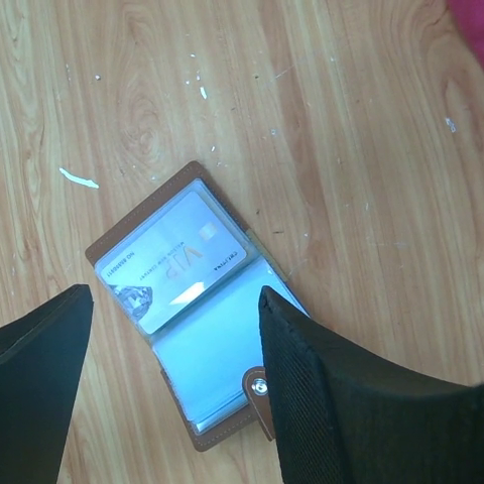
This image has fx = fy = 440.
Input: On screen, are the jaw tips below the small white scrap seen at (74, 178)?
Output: yes
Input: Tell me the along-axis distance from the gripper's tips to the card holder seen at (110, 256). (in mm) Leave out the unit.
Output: 100
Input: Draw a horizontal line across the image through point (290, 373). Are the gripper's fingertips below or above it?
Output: above
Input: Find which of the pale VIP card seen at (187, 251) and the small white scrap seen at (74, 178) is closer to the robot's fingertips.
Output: pale VIP card
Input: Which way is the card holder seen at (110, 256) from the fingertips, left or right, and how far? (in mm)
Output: left 47
